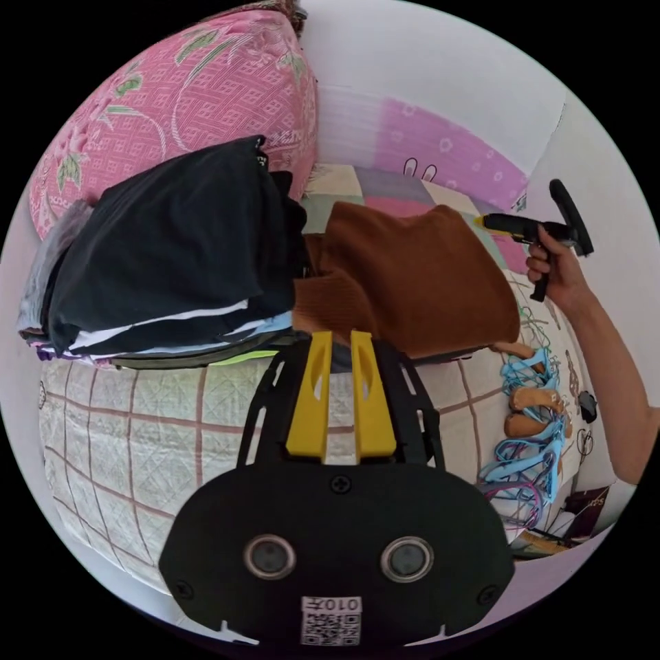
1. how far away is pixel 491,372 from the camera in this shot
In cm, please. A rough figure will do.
Looks like 45 cm.
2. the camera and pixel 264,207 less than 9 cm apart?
No.
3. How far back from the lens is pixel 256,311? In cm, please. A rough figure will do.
The depth is 17 cm.
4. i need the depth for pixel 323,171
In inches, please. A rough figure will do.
I'd estimate 29 in.
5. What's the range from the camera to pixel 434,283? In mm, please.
Approximately 276 mm.
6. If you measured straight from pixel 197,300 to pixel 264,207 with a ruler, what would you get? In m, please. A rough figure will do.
0.10 m or so.
